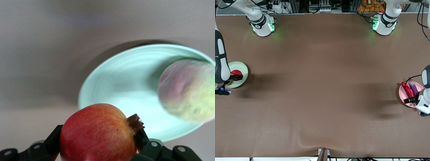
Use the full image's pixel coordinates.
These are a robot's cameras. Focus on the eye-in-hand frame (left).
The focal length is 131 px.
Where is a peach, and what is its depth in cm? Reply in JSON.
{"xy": [187, 89], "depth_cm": 13.8}
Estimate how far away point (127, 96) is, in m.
0.23
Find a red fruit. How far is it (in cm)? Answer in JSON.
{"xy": [97, 132], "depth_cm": 11.4}
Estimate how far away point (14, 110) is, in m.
0.28
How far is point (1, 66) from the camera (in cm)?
20.8
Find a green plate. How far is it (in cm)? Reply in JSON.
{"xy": [134, 90], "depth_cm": 22.4}
